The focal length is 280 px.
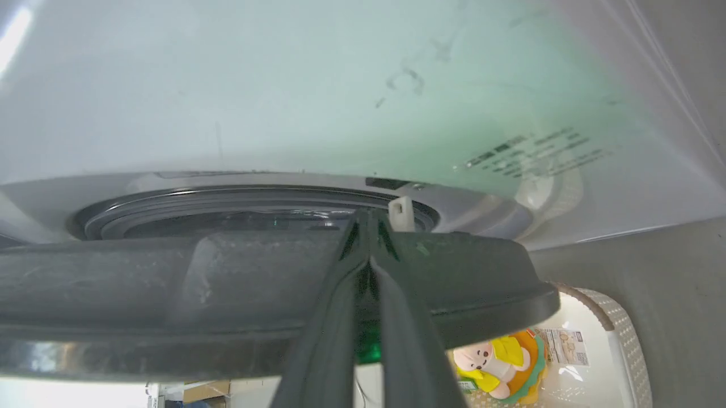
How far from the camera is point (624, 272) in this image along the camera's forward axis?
16.08 inches

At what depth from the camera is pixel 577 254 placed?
456mm

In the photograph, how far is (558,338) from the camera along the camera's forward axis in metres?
0.471

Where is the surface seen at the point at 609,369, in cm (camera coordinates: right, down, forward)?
(38.7, 26.2, 40.7)

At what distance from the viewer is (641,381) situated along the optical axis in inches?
12.31

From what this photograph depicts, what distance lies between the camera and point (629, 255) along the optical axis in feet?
1.335

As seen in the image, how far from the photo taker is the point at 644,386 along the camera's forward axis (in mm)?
320

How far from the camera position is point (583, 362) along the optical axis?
1.435 ft

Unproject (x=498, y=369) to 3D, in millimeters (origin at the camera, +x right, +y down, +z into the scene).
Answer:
(232, 282, 453)

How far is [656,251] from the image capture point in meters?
0.382

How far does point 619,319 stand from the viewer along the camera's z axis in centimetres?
33.5
